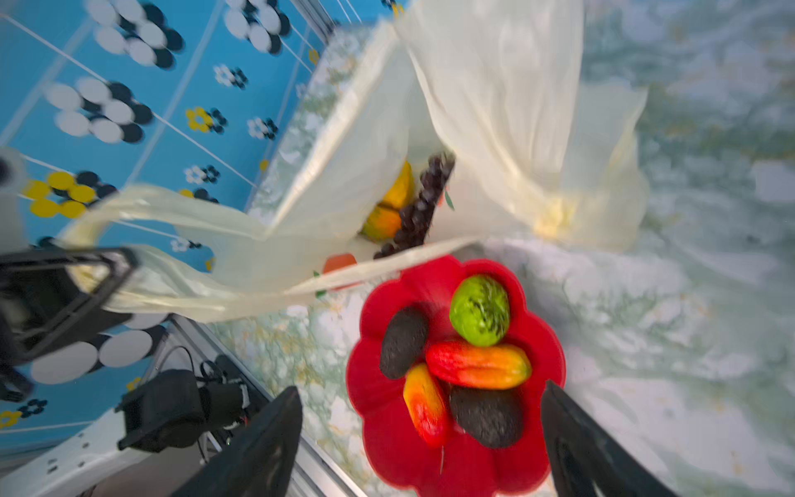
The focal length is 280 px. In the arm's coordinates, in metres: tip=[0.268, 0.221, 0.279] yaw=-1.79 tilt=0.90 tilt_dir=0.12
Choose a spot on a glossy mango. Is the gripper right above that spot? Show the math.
Glossy mango: pixel (492, 368)
Spot straight below the gripper: (501, 367)
Offset right in the picture ≈ -0.009 m
Offset up in the picture ≈ -0.001 m
Picture right, in the arm's axes = (cos(yaw), sin(yaw)) = (cos(-1.79), sin(-1.79)) = (-0.217, -0.976)
Picture up, in the arm's axes = (-sin(yaw), cos(yaw)) = (0.976, -0.217)
Move = offset right × picture right + offset up × picture up = -0.009 × (-0.217, -0.976) + (-0.001) × (0.976, -0.217) = (0.001, 0.009) m
Goal = tip + move = (0.268, 0.221) + (0.001, 0.009) = (0.269, 0.230) m
Length of the move = √(0.001² + 0.009²) = 0.009 m
Lined up (within 0.02 m)? 0.009 < 0.02, so yes
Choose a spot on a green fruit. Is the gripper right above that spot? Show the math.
Green fruit: pixel (478, 306)
Spot straight below the gripper: (501, 367)
Offset right in the picture ≈ -0.012 m
Offset up in the picture ≈ 0.056 m
Picture right, in the arm's axes = (cos(yaw), sin(yaw)) = (cos(-1.79), sin(-1.79)) = (-0.217, -0.976)
Picture up, in the arm's axes = (-sin(yaw), cos(yaw)) = (0.976, -0.217)
Move = offset right × picture right + offset up × picture up = -0.012 × (-0.217, -0.976) + 0.056 × (0.976, -0.217) = (0.057, 0.000) m
Goal = tip + move = (0.268, 0.221) + (0.057, 0.000) = (0.325, 0.221) m
Length of the move = √(0.057² + 0.000²) = 0.057 m
Lined up (within 0.02 m)? 0.057 ≥ 0.02, so no
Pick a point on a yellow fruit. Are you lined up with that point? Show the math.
Yellow fruit: pixel (382, 225)
Spot straight below the gripper: (501, 367)
Offset right in the picture ≈ -0.148 m
Offset up in the picture ≈ 0.178 m
Picture right, in the arm's axes = (cos(yaw), sin(yaw)) = (cos(-1.79), sin(-1.79)) = (-0.217, -0.976)
Picture up, in the arm's axes = (-sin(yaw), cos(yaw)) = (0.976, -0.217)
Move = offset right × picture right + offset up × picture up = -0.148 × (-0.217, -0.976) + 0.178 × (0.976, -0.217) = (0.206, 0.106) m
Goal = tip + move = (0.268, 0.221) + (0.206, 0.106) = (0.474, 0.327) m
Length of the move = √(0.206² + 0.106²) = 0.232 m
Lined up (within 0.02 m)? 0.232 ≥ 0.02, so no
